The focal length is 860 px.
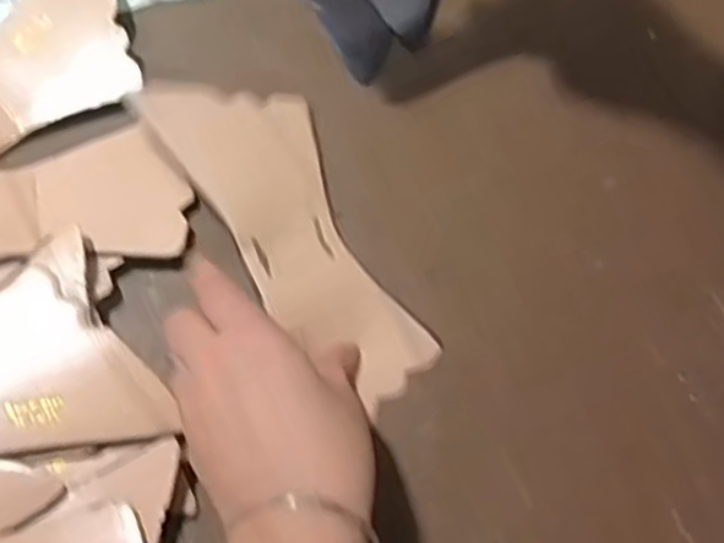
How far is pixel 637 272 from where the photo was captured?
0.466 meters

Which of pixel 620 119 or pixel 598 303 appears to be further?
pixel 620 119

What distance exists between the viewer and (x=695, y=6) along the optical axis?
545mm

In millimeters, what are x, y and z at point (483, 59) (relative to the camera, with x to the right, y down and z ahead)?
(71, -126, 510)

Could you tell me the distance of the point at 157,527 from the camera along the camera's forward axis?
15.17 inches

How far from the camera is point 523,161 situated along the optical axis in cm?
48.6

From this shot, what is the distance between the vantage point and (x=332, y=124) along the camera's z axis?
0.488 meters

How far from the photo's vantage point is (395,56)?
0.509m

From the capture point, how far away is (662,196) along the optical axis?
0.486 meters

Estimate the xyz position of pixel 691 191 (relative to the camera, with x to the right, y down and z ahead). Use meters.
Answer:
(0.180, -0.045, 0.488)

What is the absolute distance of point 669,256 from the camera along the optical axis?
0.472 metres

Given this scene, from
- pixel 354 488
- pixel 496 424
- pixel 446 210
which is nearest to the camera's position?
pixel 354 488

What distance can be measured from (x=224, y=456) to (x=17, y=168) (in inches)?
8.56

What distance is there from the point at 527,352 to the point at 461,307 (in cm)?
4.0

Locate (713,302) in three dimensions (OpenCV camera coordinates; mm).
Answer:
(182, 15, 465)

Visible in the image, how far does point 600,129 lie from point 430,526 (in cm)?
24.2

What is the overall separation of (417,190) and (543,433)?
0.144 metres

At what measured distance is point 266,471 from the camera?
0.327 meters

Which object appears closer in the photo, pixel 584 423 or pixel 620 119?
pixel 584 423

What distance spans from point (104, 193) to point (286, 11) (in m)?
0.159

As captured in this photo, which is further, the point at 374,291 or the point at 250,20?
the point at 250,20

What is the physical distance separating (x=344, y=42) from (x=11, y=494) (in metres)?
0.306

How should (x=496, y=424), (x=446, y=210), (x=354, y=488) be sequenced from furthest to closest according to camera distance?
(x=446, y=210) > (x=496, y=424) > (x=354, y=488)
